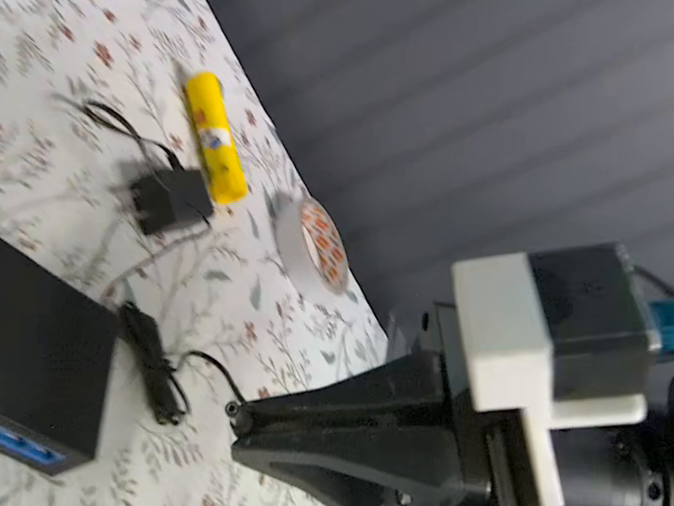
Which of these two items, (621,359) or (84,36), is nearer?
(621,359)

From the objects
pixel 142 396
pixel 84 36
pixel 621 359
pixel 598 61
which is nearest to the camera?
pixel 621 359

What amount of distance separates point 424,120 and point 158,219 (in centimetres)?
35.3

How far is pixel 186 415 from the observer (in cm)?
36.7

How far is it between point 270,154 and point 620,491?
0.42m

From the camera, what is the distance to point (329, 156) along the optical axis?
2.235ft

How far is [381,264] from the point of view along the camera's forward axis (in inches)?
28.84

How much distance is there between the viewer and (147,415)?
0.34 metres

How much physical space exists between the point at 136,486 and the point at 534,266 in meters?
0.23

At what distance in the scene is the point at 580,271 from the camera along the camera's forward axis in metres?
0.18

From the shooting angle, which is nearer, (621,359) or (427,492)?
(621,359)

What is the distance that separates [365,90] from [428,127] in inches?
2.90

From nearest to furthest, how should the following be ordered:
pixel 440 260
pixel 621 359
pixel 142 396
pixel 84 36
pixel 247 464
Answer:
pixel 621 359 < pixel 247 464 < pixel 142 396 < pixel 84 36 < pixel 440 260

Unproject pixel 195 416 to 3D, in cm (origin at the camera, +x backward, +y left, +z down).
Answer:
(-37.6, 8.5, 8.9)

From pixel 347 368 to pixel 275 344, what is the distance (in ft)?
0.41

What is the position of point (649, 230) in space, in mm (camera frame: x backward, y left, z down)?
(-666, -302, -25)

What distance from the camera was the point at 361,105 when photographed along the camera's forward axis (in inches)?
25.61

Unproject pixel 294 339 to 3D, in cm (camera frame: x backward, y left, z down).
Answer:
(-52.2, 3.7, 6.4)

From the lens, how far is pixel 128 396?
0.33 metres

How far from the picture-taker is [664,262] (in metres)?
0.68

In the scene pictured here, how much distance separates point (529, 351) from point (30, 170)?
10.24 inches

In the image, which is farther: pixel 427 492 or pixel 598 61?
pixel 598 61

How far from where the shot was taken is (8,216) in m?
0.29
